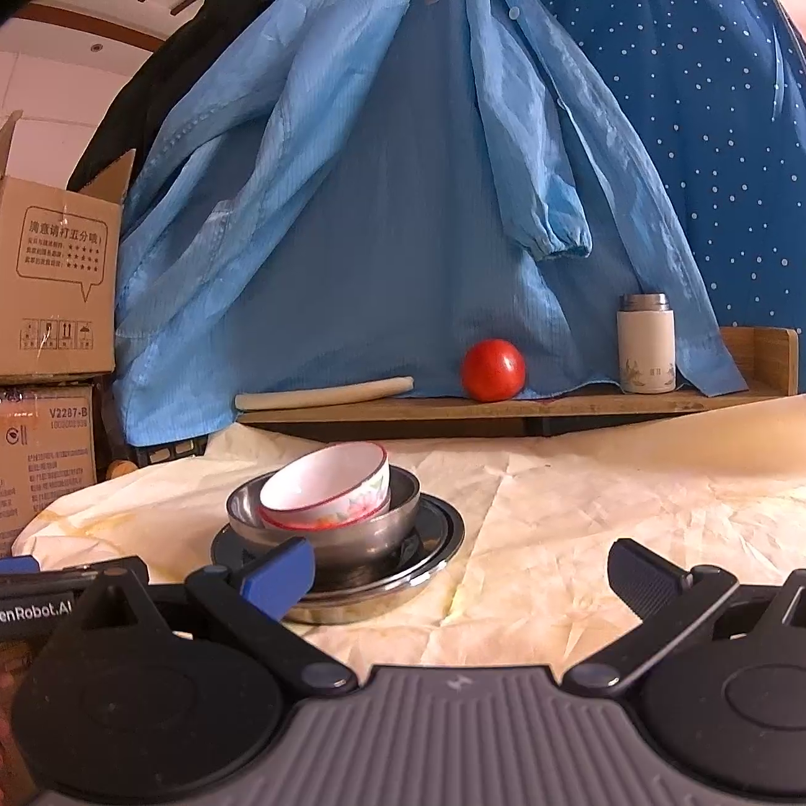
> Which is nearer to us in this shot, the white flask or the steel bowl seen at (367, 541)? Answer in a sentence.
Between the steel bowl seen at (367, 541) and the white flask, the nearer to the camera turns out to be the steel bowl.
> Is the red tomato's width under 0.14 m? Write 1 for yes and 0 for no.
1
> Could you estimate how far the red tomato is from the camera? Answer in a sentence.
The depth at the red tomato is 0.484 m.
